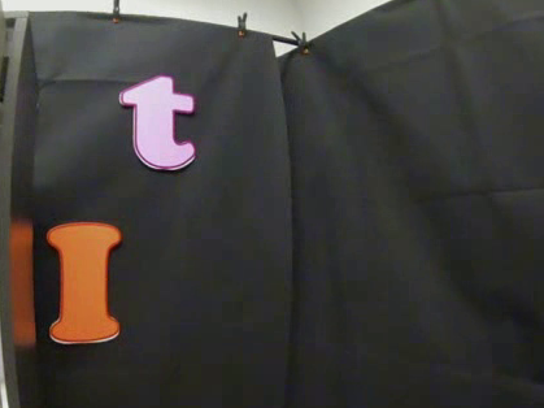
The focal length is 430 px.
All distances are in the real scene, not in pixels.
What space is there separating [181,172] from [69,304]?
6.51 inches

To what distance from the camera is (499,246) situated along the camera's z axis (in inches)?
10.27

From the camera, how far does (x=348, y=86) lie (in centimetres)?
39.5

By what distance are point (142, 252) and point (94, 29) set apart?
0.837 ft

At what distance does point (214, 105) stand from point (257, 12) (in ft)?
1.09

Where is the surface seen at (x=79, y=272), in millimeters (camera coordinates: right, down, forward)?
(-155, 61, 304)

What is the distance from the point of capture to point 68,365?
28.5cm

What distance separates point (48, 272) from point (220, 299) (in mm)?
156

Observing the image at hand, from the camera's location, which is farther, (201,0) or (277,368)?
(201,0)

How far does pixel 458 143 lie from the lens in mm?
296

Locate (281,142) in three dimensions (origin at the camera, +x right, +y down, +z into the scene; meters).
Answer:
(0.012, -0.072, 0.427)

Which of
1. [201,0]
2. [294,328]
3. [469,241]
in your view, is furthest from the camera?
[201,0]

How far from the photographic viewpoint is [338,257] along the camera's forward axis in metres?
0.38

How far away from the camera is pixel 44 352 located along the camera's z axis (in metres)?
0.28

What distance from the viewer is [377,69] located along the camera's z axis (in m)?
0.36

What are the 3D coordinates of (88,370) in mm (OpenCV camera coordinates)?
(-149, 158, 293)

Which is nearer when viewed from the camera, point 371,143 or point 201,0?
point 371,143

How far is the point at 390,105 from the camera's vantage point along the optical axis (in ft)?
1.16

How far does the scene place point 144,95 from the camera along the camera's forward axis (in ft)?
1.18

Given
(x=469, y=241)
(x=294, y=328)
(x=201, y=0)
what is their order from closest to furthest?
(x=469, y=241) < (x=294, y=328) < (x=201, y=0)

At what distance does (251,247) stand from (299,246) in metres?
0.06

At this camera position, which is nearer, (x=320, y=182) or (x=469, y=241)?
(x=469, y=241)

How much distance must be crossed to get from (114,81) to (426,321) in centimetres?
35.0
